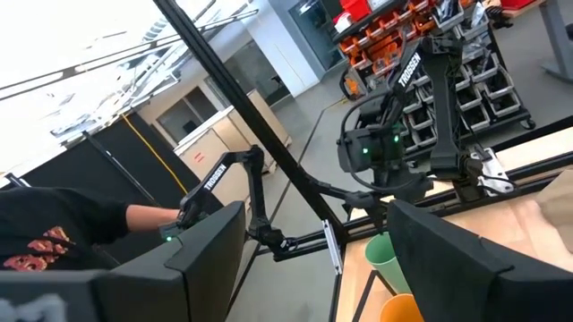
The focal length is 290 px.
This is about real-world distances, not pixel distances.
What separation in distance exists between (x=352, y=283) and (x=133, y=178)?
7.079 ft

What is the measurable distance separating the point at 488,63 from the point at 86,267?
233.7 cm

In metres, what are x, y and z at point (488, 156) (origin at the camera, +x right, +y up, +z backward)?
(0.510, 0.017, -0.731)

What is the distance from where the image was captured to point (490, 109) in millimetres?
2043

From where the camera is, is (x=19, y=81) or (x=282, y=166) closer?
(x=282, y=166)

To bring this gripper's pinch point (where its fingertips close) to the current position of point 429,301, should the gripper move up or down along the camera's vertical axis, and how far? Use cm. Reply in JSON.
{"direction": "down", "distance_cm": 2.0}

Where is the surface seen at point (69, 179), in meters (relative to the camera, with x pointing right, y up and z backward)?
(-1.532, -0.111, -2.017)

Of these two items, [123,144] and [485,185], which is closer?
[485,185]

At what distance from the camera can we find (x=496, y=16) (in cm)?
185.2

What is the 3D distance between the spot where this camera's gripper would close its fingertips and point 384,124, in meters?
0.455

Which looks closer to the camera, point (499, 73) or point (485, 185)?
point (485, 185)

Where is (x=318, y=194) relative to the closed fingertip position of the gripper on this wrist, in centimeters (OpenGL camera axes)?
(7.5, -6.8, -69.7)

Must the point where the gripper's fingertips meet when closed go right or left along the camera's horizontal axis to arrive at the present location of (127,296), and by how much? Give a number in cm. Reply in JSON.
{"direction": "left", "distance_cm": 3.3}

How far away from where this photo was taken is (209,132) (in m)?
3.724

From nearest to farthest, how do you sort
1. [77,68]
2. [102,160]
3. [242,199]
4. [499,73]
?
[499,73] < [102,160] < [77,68] < [242,199]

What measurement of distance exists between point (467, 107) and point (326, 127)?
2.596m

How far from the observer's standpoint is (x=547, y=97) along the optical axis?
6.984 feet

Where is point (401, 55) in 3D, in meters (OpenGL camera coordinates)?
(0.244, 0.232, -0.616)

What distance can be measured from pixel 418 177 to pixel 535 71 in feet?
9.317

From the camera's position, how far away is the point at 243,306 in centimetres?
232.2

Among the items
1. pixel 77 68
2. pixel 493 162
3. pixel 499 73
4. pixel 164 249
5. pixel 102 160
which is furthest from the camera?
pixel 77 68

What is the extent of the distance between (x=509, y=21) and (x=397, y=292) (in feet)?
6.618

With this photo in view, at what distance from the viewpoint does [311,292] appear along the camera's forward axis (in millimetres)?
1989

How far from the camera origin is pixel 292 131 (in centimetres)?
544.6

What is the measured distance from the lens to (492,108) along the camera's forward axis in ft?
6.622

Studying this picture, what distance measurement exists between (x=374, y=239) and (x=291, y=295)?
165.8cm

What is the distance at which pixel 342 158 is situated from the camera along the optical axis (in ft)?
1.765
